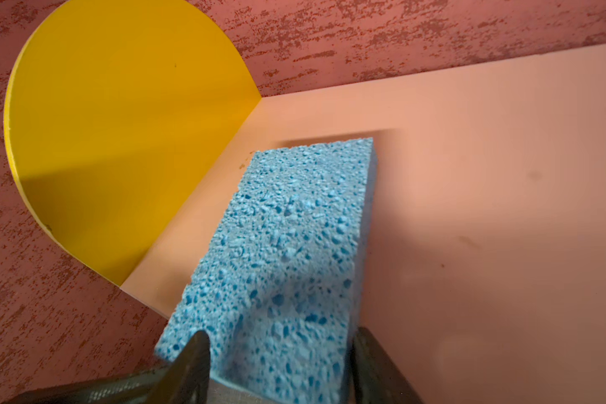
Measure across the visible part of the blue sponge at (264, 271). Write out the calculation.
Real span ~ 11.7 cm
Endpoints: (257, 394), (272, 149)
Span in the image = sqrt((272 - 257)**2 + (394 - 149)**2) = 245 px
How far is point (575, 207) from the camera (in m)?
0.104
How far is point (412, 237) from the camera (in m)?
0.124
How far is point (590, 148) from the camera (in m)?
0.116
